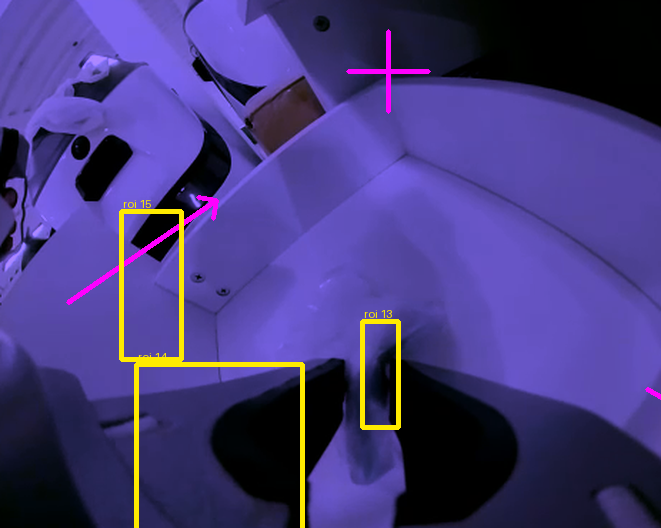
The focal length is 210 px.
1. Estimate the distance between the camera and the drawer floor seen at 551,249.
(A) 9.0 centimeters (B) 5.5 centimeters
A
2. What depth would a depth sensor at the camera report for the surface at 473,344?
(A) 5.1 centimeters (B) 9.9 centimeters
B
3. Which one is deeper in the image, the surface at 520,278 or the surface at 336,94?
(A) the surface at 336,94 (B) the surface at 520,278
A
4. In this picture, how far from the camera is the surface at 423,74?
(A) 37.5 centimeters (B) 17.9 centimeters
B
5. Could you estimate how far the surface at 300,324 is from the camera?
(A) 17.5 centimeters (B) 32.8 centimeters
A
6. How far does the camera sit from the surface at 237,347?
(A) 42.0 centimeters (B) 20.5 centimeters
B
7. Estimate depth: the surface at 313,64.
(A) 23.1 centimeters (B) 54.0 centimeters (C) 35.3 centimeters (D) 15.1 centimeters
D
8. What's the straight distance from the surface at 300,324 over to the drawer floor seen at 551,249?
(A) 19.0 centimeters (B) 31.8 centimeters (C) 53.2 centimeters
A
